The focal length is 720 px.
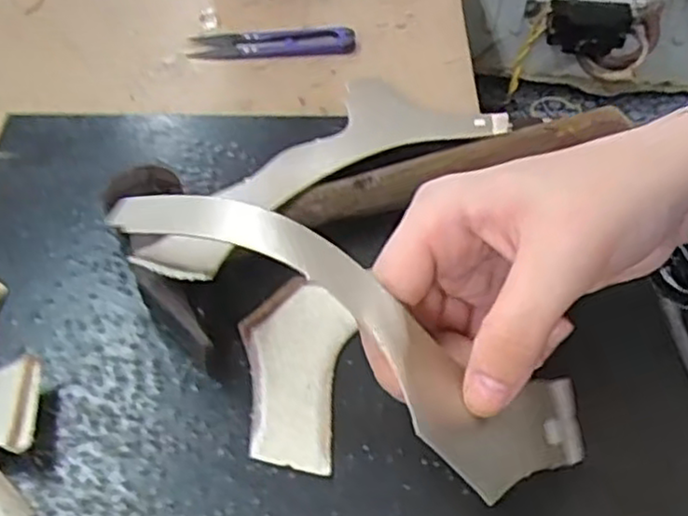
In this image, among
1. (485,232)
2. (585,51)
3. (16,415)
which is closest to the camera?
(485,232)

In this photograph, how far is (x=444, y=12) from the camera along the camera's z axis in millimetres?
463

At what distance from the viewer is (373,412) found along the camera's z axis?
0.27 metres

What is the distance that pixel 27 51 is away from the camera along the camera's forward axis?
0.43 meters

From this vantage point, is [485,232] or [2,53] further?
[2,53]

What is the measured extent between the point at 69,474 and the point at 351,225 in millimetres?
144

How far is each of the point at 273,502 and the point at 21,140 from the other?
22.2 cm

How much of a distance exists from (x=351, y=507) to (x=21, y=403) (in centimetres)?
12.0

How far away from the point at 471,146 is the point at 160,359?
0.17 m

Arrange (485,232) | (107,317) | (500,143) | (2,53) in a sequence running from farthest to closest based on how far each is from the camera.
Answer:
(2,53)
(500,143)
(107,317)
(485,232)

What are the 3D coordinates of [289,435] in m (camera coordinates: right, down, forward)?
(-0.019, 0.063, 0.257)

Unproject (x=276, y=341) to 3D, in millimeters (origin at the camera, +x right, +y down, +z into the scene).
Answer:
(-26, 33, 282)

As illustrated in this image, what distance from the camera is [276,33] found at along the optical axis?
1.440 feet

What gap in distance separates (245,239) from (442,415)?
0.08 metres

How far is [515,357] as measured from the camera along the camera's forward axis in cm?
20.8

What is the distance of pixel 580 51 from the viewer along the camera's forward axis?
63.3 centimetres

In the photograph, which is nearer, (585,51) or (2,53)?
(2,53)

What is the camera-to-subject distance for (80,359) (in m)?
0.28

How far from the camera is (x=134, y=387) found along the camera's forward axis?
0.27m

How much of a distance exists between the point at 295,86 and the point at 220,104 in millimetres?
45

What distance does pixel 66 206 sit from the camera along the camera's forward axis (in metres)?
0.32

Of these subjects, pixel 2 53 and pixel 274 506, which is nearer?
pixel 274 506

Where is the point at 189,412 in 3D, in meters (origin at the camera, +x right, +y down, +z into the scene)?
(-0.057, 0.057, 0.267)
